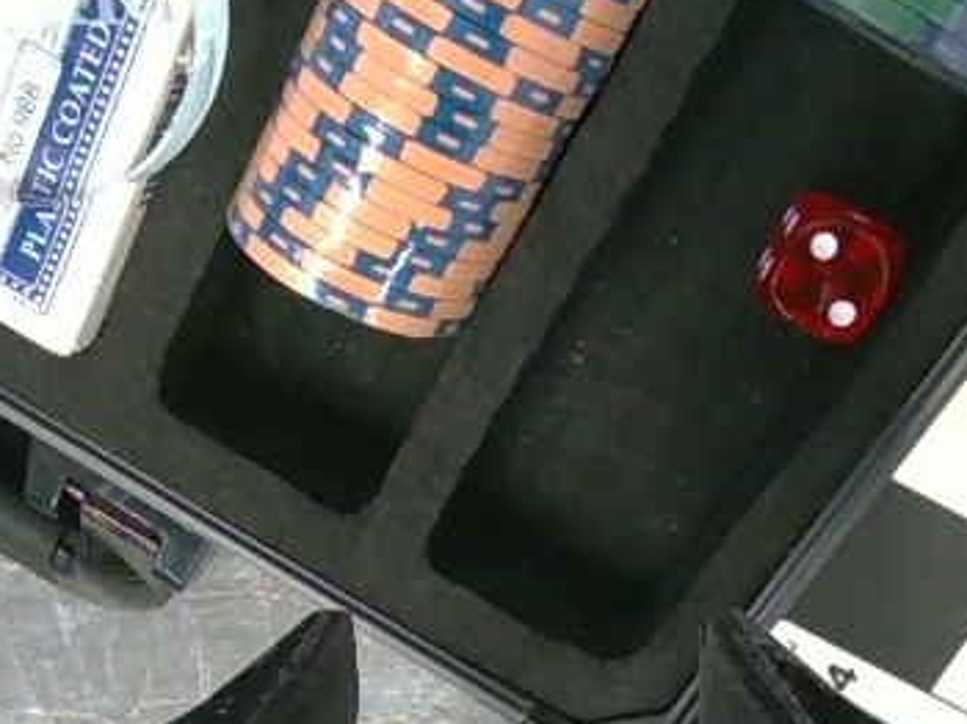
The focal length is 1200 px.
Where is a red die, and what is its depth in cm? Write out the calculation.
Pixel: (833, 258)
Opposite edges: (802, 326), (860, 210)
Size in the image = sqrt((860 - 802)^2 + (326 - 210)^2) = 130 px
True size: about 1.9 cm
Depth = focal length * true size / size in the image = 1200 * 1.9 / 130 = 17.5 cm
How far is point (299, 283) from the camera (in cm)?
16.8
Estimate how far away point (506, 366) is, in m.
0.184
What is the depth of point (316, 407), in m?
0.214
